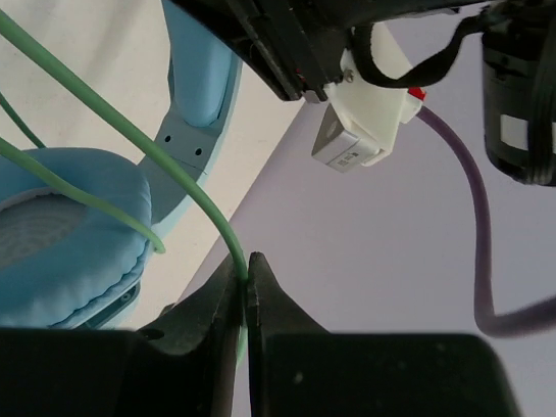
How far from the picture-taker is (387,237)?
0.61m

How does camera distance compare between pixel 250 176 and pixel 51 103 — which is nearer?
pixel 51 103

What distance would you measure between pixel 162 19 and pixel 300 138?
1.205ft

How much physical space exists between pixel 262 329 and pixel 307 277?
1.932 feet

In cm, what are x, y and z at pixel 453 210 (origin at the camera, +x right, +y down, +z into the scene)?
(25.2, 0.2, 58.3)

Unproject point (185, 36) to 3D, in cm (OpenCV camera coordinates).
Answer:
(-4.4, -8.1, 18.7)

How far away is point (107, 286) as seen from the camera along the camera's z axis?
0.489 feet

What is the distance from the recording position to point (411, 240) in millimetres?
602

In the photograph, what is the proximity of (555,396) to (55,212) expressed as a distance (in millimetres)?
652

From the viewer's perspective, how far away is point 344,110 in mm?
187

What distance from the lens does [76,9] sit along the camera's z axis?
25.5 cm

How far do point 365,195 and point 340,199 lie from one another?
40 millimetres

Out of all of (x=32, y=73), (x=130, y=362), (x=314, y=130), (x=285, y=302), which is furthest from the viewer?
(x=314, y=130)

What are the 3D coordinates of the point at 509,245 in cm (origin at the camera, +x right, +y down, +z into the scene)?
(31.9, 5.1, 55.8)

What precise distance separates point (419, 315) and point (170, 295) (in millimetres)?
408

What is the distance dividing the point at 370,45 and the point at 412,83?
0.091ft

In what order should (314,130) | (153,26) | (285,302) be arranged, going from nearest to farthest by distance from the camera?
(285,302) → (153,26) → (314,130)

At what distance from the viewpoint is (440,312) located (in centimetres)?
58.8

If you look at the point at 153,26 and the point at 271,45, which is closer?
the point at 271,45

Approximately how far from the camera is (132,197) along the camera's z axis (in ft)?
0.53

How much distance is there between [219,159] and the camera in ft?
1.75

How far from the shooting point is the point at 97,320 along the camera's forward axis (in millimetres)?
153
